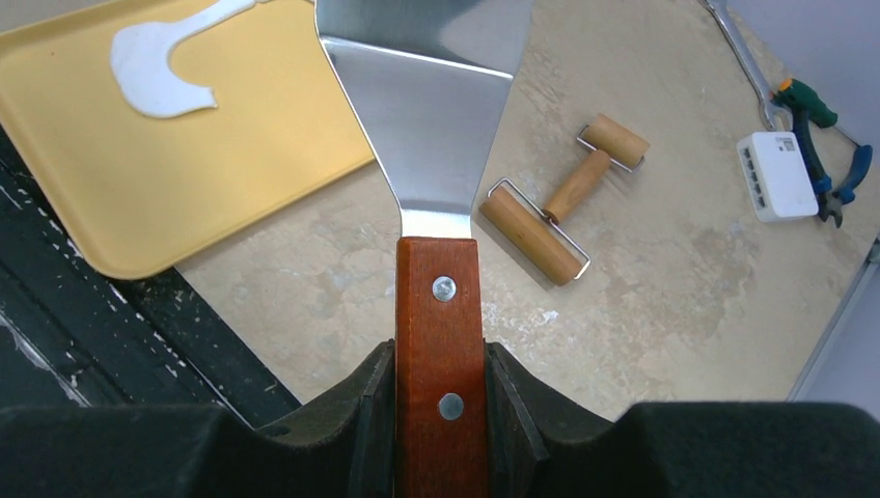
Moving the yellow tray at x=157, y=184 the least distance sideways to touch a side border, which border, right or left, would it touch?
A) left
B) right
A
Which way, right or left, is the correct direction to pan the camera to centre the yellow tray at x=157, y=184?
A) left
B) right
A
